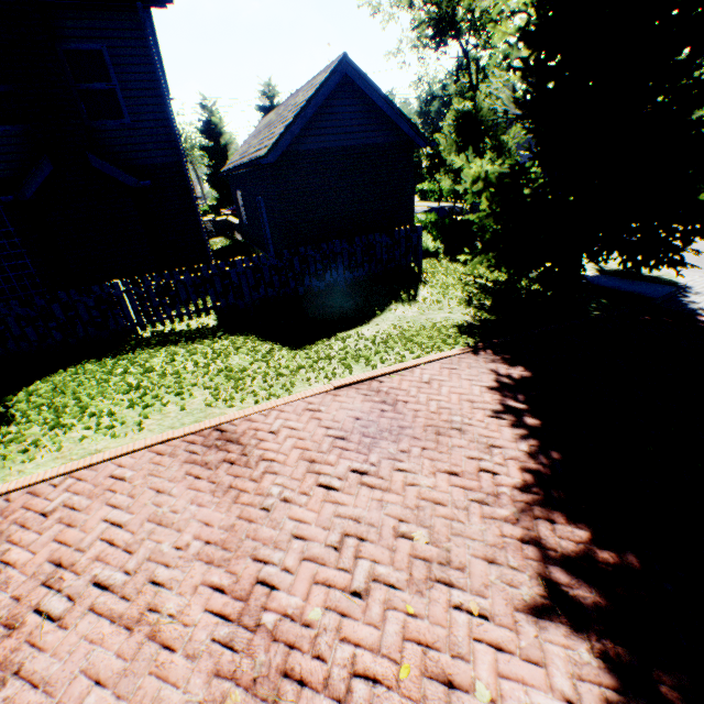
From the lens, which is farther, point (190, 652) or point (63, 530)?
point (63, 530)

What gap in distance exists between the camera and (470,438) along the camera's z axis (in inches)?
187

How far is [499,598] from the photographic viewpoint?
2.90 metres

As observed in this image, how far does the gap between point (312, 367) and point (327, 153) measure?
815 centimetres

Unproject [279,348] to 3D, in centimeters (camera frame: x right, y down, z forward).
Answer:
(-157, -8, 766)

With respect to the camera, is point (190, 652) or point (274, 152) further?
point (274, 152)

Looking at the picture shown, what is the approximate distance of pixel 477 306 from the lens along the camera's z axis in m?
9.71

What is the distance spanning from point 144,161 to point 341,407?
9.05 m

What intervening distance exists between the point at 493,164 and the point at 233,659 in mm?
10948

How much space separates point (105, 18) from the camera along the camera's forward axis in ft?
27.0

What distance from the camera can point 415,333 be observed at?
8.19 meters

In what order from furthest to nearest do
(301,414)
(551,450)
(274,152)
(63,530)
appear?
(274,152) → (301,414) → (551,450) → (63,530)

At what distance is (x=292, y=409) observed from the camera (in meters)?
5.47

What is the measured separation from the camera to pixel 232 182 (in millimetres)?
18219

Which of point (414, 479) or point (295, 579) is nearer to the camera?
point (295, 579)

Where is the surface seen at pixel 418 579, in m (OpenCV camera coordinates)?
(0.58, 1.98, 3.06)

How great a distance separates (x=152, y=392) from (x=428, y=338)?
5.64m

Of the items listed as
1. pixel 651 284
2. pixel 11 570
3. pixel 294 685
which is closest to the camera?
pixel 294 685

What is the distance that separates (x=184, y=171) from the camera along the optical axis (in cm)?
988

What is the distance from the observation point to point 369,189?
12.4 meters

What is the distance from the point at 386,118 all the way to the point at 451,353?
916 cm

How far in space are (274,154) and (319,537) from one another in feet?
34.1

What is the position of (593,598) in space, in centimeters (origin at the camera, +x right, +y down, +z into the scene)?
(197, 202, 288)
